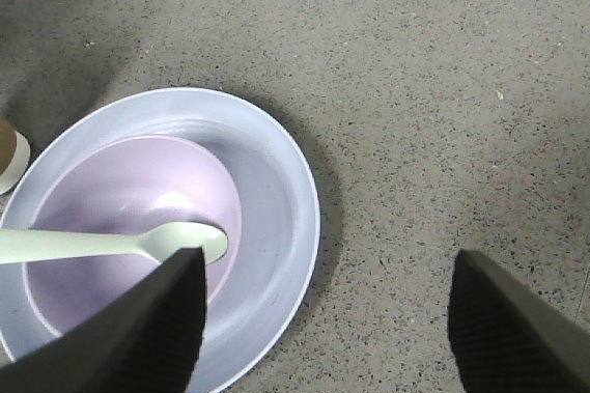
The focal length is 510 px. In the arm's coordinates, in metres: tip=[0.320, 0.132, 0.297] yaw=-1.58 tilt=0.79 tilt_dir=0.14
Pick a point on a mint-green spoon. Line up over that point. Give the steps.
Mint-green spoon: pixel (22, 246)
Where the gripper would land: (373, 347)
Error right in the image ~ -0.200 m
Error up in the image ~ 0.052 m
Image right, in the arm's axes = (cos(yaw), sin(yaw)) = (cos(-1.58), sin(-1.58)) = (-0.009, -1.000)
Image up, in the arm's axes = (-sin(yaw), cos(yaw)) = (1.000, -0.009)
Move = error right * image right + error up * image up = -0.200 * (-0.009, -1.000) + 0.052 * (1.000, -0.009) = (0.054, 0.200) m
Goal = tip + move = (0.320, 0.132) + (0.054, 0.200) = (0.374, 0.332) m
Length of the move = sqrt(0.054**2 + 0.200**2) = 0.207 m
Already lined up (within 0.02 m)? 0.207 >= 0.02, so no
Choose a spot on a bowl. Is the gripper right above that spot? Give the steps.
Bowl: pixel (254, 306)
Where the gripper would land: (373, 347)
Error right in the image ~ -0.075 m
Error up in the image ~ 0.024 m
Image right, in the arm's axes = (cos(yaw), sin(yaw)) = (cos(-1.58), sin(-1.58)) = (-0.009, -1.000)
Image up, in the arm's axes = (-sin(yaw), cos(yaw)) = (1.000, -0.009)
Move = error right * image right + error up * image up = -0.075 * (-0.009, -1.000) + 0.024 * (1.000, -0.009) = (0.025, 0.075) m
Goal = tip + move = (0.320, 0.132) + (0.025, 0.075) = (0.345, 0.207) m
Length of the move = sqrt(0.025**2 + 0.075**2) = 0.079 m
Lined up (within 0.02 m)? 0.079 >= 0.02, so no
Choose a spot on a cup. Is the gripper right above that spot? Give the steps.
Cup: pixel (15, 148)
Where the gripper would land: (373, 347)
Error right in the image ~ -0.271 m
Error up in the image ~ 0.143 m
Image right, in the arm's axes = (cos(yaw), sin(yaw)) = (cos(-1.58), sin(-1.58)) = (-0.009, -1.000)
Image up, in the arm's axes = (-sin(yaw), cos(yaw)) = (1.000, -0.009)
Move = error right * image right + error up * image up = -0.271 * (-0.009, -1.000) + 0.143 * (1.000, -0.009) = (0.145, 0.270) m
Goal = tip + move = (0.320, 0.132) + (0.145, 0.270) = (0.465, 0.402) m
Length of the move = sqrt(0.145**2 + 0.270**2) = 0.306 m
Lined up (within 0.02 m)? 0.306 >= 0.02, so no
